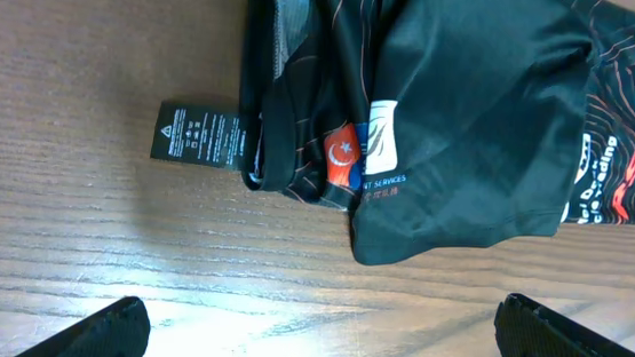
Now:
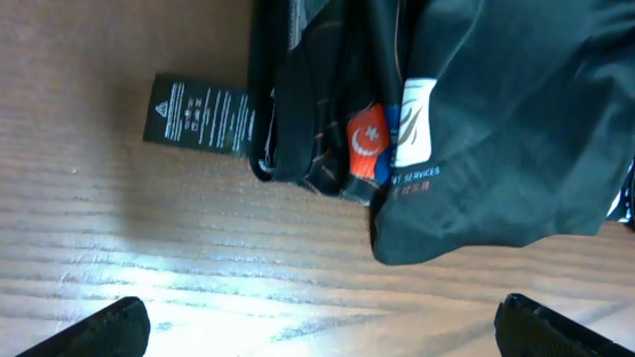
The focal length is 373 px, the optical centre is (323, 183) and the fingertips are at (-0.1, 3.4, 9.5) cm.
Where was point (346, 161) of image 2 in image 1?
[324, 172]
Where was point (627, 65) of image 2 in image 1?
[567, 86]
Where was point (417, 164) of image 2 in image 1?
[385, 172]
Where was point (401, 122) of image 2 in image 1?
[369, 136]
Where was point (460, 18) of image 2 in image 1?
[413, 51]
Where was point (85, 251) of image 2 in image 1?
[98, 254]
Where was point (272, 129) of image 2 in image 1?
[261, 146]
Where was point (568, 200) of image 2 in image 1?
[524, 203]
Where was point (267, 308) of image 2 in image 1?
[258, 306]
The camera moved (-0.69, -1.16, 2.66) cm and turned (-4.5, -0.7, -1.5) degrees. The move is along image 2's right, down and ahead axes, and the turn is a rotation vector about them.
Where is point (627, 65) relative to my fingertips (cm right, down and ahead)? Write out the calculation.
Same point in image 1: (567, 86)
Lens distortion: small
Without the rotation = (567, 86) rotated by (4.5, 0.7, 1.5) degrees = (582, 60)
Parallax in x = 582 − 627 = -45 px
Pixels from centre = 582 − 323 = 259 px
Depth = (focal length × move right − pixels from centre × move ahead) / parallax = (373 × (-0.69) − 259 × 2.66) / (-45) = (-257.37 − 688.94) / (-45) = -946.31 / (-45) = 21.0 cm
Right of the camera ≈ 17.4 cm
Down from the camera ≈ -6.7 cm
From the fingertips = (right, down, depth) − fingertips = (17.4, -6.7, 21.0) − (-0.1, 3.4, 9.5) = (17.5, -10.1, 11.5) cm
Between the fingers? no
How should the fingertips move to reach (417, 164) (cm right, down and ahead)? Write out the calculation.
Same point in image 1: (385, 172)
Lens distortion: small
Without the rotation = (385, 172) rotated by (4.5, 0.7, 1.5) degrees = (391, 144)
Parallax in x = 391 − 417 = -26 px
Pixels from centre = 391 − 323 = 68 px
Depth = (focal length × move right − pixels from centre × move ahead) / parallax = (373 × (-0.69) − 68 × 2.66) / (-26) = (-257.37 − 180.88) / (-26) = -438.25 / (-26) = 16.9 cm
Right of the camera = (x − centre x) × depth / focal length = (417 − 323) × 16.9 / 373 = 4.3 cm
Down from the camera = (y − centre y) × depth / focal length = (164 − 183) × 16.9 / 373 = -0.9 cm
From the fingertips = (right, down, depth) − fingertips = (4.3, -0.9, 16.9) − (-0.1, 3.4, 9.5) = (4.4, -4.3, 7.4) cm
Between the fingers? no
